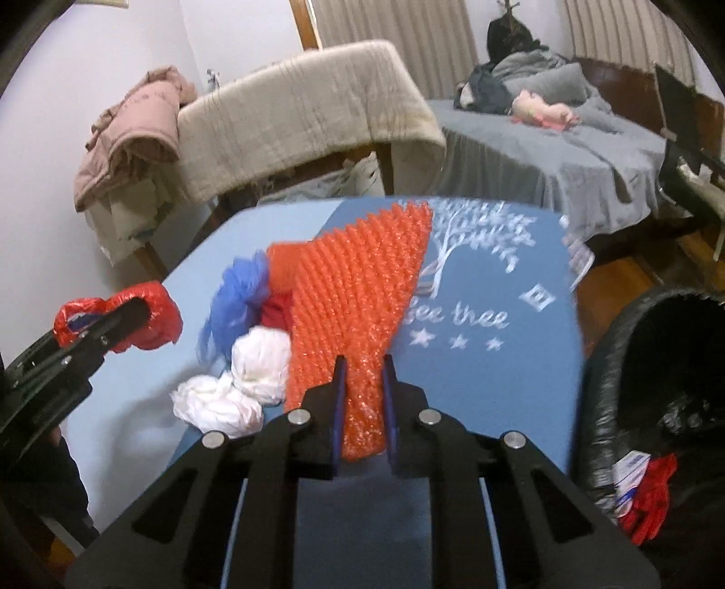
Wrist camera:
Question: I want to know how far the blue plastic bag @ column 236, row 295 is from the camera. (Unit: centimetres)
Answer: Along the camera's viewing axis, the blue plastic bag @ column 236, row 295 is 20.9 cm out.

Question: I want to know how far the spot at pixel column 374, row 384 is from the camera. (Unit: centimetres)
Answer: Along the camera's viewing axis, the spot at pixel column 374, row 384 is 11.0 cm out.

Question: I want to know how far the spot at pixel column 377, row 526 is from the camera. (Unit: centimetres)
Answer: Along the camera's viewing axis, the spot at pixel column 377, row 526 is 12.1 cm out.

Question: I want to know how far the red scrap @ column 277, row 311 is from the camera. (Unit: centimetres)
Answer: Along the camera's viewing axis, the red scrap @ column 277, row 311 is 23.3 cm out.

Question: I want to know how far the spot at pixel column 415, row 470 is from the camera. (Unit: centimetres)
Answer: Along the camera's viewing axis, the spot at pixel column 415, row 470 is 6.3 cm out.

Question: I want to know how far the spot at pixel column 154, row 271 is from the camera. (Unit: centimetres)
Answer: Along the camera's viewing axis, the spot at pixel column 154, row 271 is 78.7 cm out.

